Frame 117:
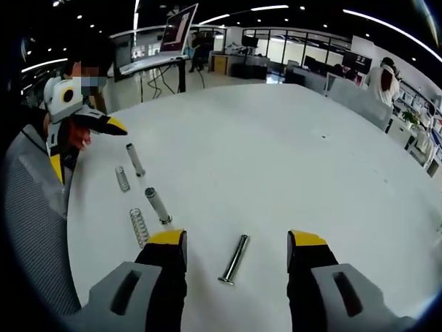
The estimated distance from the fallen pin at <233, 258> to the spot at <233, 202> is 8 cm.
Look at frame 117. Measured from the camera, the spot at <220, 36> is 382 cm away.
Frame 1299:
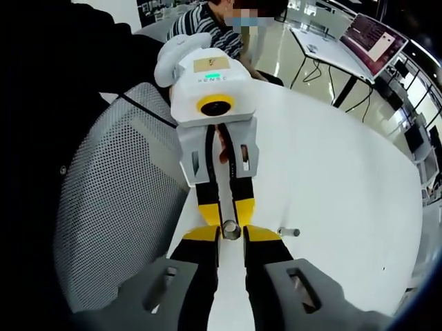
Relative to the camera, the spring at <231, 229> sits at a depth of 12 cm.
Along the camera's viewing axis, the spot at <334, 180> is 25 cm out.
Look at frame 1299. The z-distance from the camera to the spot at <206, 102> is 9 cm.
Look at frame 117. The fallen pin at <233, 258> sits 14 cm from the camera.
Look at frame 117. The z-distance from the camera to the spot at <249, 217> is 18 cm.
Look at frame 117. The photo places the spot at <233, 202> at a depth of 20 cm.
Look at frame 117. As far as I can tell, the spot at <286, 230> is 17 cm from the camera.
